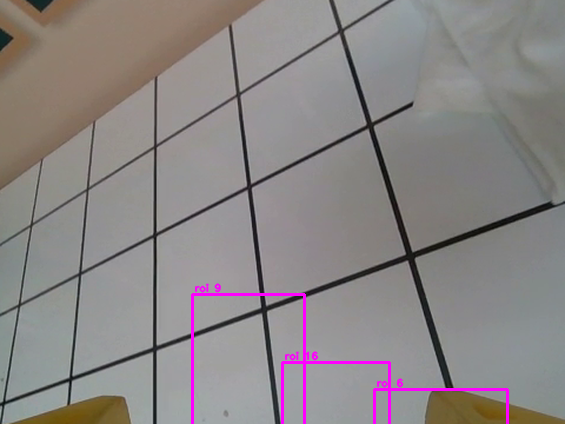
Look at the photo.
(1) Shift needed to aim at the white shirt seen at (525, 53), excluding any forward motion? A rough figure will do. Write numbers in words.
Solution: Right: one hundred thirty millimetres, up: fifty-six millimetres
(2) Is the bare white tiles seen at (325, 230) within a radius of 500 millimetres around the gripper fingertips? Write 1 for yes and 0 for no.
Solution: 1
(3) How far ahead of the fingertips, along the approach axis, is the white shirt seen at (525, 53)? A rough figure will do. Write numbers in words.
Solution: One hundred eighty-eight millimetres
